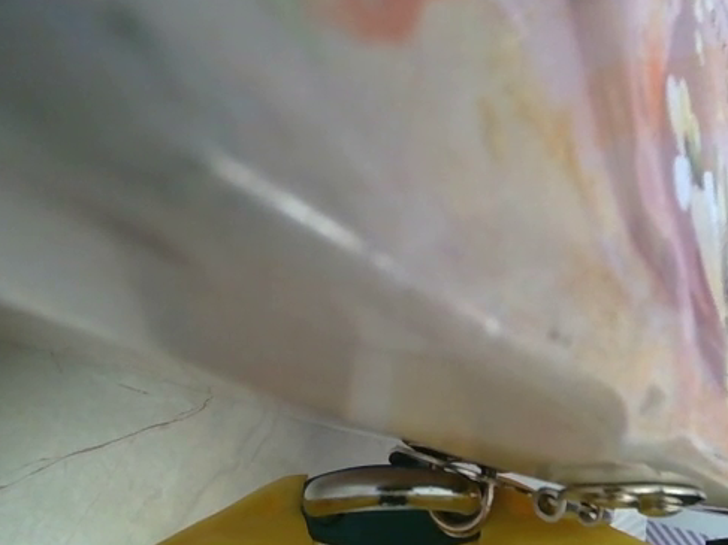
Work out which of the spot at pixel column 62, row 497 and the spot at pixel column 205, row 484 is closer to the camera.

the spot at pixel column 62, row 497

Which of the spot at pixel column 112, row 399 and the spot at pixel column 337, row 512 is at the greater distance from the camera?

the spot at pixel column 112, row 399

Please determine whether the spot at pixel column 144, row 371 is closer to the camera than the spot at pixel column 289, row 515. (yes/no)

no

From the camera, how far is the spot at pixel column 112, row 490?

~0.119 meters

